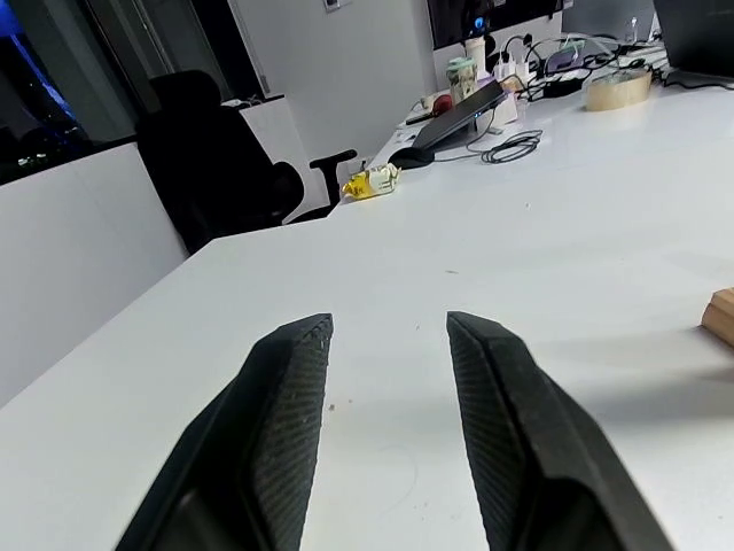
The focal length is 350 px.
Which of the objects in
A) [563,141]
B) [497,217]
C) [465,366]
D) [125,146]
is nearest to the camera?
[465,366]

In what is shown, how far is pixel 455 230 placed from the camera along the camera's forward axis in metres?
0.42

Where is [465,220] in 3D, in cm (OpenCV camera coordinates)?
(10.7, -9.8, 43.7)

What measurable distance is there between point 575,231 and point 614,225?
0.112ft

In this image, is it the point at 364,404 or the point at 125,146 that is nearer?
the point at 364,404

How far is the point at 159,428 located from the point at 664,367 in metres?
0.34

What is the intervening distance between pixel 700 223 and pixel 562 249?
11.5cm

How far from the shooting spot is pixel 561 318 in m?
0.25

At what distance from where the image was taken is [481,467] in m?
0.07

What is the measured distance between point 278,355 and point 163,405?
280mm

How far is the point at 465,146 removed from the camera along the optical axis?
75.8cm

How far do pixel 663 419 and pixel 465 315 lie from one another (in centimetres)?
15.6

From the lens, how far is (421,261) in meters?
0.38

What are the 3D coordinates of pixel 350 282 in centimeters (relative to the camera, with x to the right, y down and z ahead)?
(-3.2, -1.8, 38.2)

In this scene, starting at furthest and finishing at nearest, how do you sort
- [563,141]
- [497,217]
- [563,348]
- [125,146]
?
1. [125,146]
2. [563,141]
3. [497,217]
4. [563,348]

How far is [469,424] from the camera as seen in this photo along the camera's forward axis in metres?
0.08

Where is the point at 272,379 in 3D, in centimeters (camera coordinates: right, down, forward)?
(-2.0, 1.5, 6.5)

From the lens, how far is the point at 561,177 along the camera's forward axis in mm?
472

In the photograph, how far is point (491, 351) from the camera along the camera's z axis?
0.07 meters

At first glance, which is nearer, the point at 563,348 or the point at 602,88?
the point at 563,348

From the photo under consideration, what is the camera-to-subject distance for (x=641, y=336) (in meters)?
0.22

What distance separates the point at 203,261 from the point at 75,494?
0.40 metres

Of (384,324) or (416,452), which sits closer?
(416,452)
